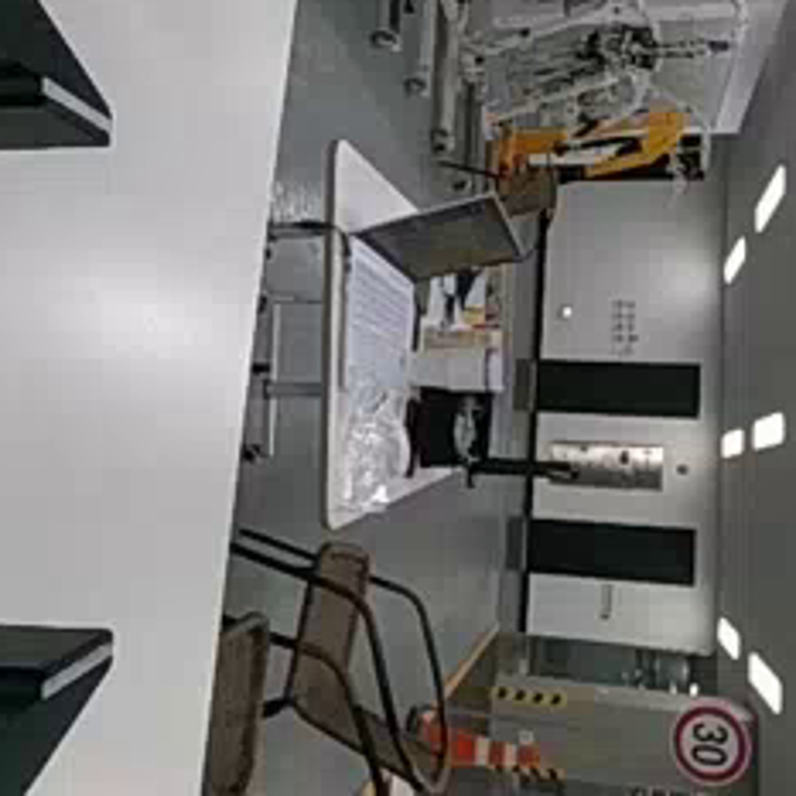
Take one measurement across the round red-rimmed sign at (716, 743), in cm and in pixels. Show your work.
Physical size ≈ 43.2 cm
Endpoints: (674, 743), (749, 743)
Size in pixels = 749 - 674 = 75 px
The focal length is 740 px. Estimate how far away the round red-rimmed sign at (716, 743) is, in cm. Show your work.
Depth = focal length × physical size / size in pixels = 740 × 43.2 / 75 = 426.2 cm
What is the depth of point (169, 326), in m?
0.529
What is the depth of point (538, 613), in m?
10.680
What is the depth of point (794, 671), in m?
5.998
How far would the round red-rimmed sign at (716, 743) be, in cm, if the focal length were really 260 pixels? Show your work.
Depth = focal length × physical size / size in pixels = 260 × 43.2 / 75 = 149.8 cm
